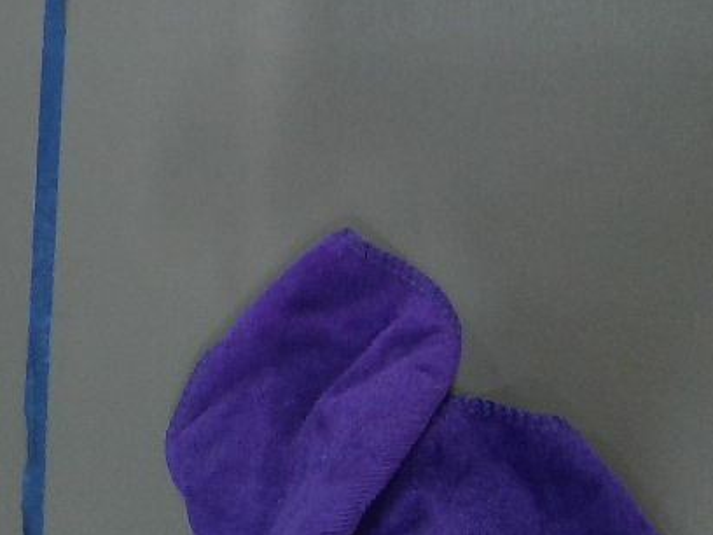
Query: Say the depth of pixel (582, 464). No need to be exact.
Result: ~27cm.
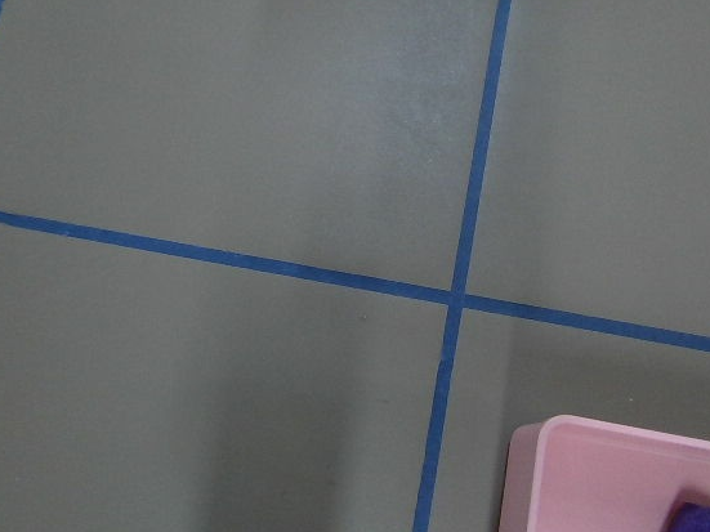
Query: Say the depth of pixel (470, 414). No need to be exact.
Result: ~40cm.
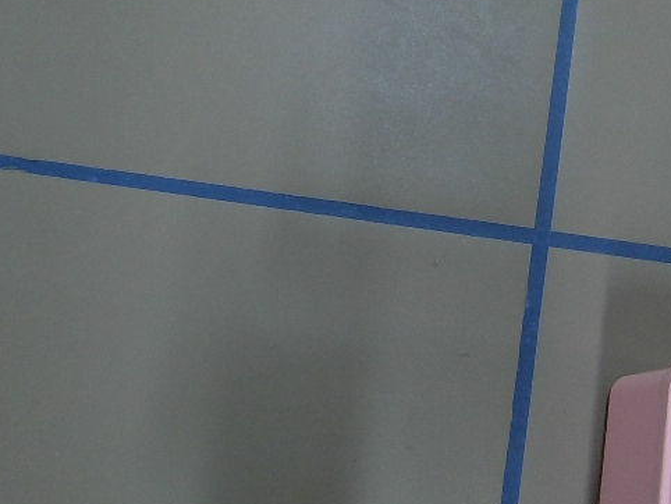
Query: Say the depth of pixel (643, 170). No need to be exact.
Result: ~40cm.
